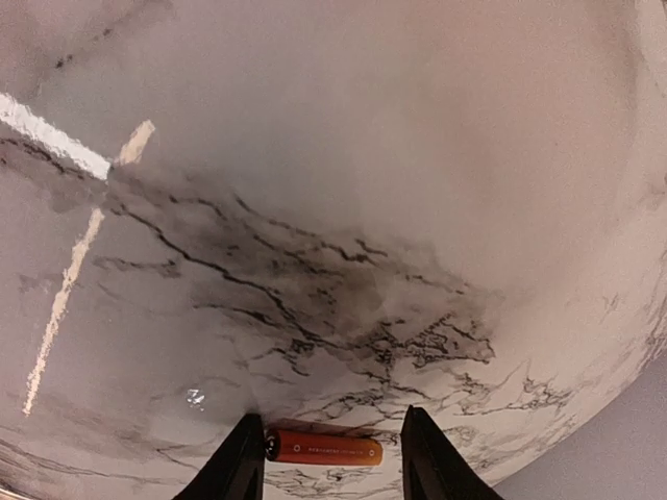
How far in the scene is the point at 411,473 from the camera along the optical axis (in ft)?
0.266

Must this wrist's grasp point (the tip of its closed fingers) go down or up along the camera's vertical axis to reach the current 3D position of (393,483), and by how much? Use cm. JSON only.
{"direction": "down", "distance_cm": 8.0}

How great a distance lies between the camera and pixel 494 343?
0.099 m

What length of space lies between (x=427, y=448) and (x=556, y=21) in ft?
0.297

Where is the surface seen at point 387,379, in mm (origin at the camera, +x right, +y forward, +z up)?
(17, 94, -37)

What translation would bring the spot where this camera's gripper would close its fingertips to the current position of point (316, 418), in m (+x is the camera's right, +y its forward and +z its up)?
(-0.005, 0.004, 0.001)

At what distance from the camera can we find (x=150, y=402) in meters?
0.078

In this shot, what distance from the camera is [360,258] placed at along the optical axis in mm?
66

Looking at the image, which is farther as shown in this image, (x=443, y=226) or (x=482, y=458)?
(x=482, y=458)

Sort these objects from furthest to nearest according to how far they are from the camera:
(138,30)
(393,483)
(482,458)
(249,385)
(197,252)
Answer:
(482,458)
(393,483)
(249,385)
(197,252)
(138,30)

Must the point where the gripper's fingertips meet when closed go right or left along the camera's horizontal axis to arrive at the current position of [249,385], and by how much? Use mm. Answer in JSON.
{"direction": "left", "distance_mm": 21}

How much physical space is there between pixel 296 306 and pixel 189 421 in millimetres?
51

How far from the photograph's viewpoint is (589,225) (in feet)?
0.260

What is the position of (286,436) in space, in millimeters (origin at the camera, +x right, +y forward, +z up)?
(-12, 96, -56)

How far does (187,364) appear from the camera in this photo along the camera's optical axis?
72mm

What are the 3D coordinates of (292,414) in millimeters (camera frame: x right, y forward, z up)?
(-9, 94, -47)

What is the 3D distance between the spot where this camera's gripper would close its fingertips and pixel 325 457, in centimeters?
1.9

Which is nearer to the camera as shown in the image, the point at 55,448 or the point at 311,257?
the point at 311,257

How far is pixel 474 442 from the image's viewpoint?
159 mm

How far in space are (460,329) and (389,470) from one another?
0.105 m

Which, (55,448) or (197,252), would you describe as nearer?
(197,252)

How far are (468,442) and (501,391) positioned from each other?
52 millimetres

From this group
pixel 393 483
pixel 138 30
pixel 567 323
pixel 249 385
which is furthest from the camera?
pixel 393 483

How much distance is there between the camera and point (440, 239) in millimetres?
68

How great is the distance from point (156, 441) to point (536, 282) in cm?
11.9

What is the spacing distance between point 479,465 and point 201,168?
0.257 m

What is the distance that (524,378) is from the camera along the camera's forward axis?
125 mm
